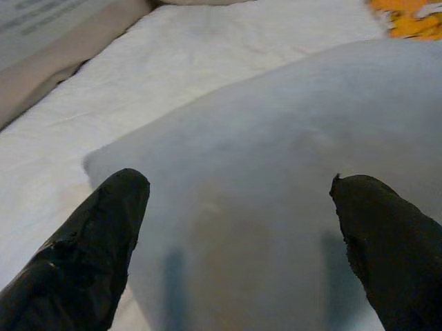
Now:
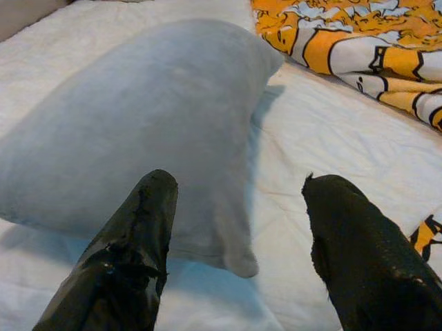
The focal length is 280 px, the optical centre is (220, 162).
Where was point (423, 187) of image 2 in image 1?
out of view
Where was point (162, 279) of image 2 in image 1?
on the gripper
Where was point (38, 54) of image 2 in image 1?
[133, 75]
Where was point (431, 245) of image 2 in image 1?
out of view
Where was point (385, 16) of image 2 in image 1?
out of view
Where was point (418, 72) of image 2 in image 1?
out of view
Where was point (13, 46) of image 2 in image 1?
[106, 64]
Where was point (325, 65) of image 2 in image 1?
out of view
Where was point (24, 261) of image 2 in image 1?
out of view
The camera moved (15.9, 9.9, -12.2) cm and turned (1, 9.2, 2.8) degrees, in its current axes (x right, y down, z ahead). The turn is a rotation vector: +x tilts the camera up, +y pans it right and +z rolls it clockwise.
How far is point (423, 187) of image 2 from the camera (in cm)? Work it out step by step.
Same point in image 1: out of view, so can't triangulate
Estimated depth ~ 33.5 cm
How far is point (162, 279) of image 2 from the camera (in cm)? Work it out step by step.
Same point in image 1: it moves with the camera, so can't triangulate
Estimated depth ~ 7.3 cm
